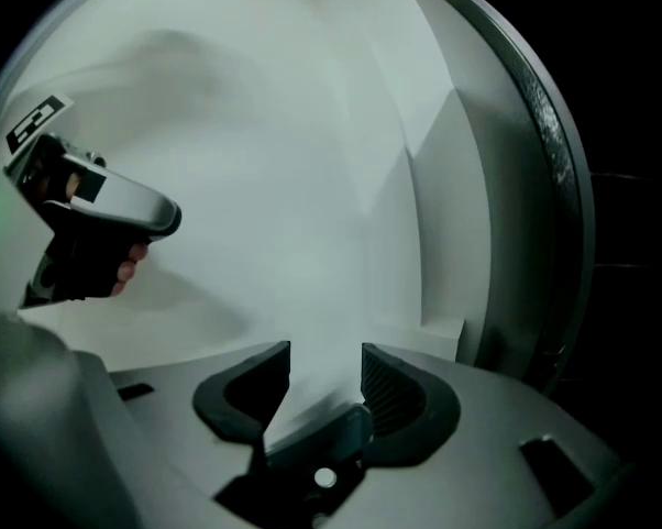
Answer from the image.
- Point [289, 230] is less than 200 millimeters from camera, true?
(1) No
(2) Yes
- 1
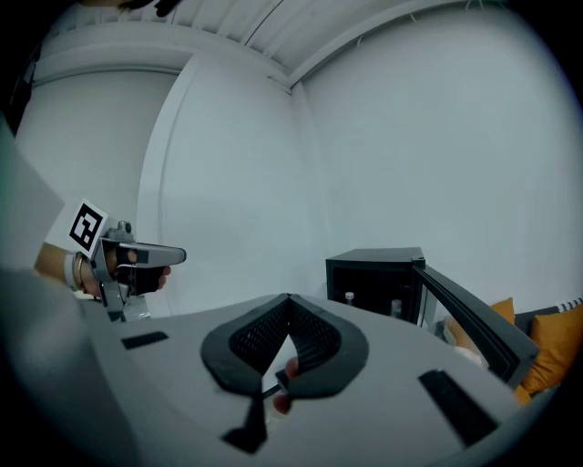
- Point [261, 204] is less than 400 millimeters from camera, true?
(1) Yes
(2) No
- 2
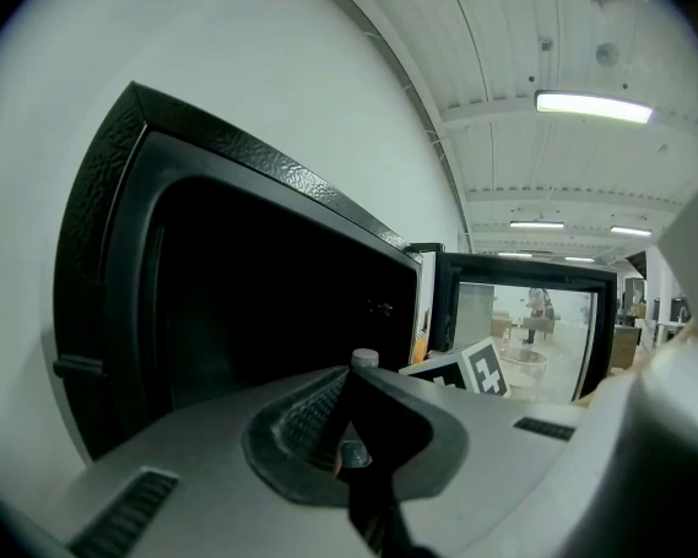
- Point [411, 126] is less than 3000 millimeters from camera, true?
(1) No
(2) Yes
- 2
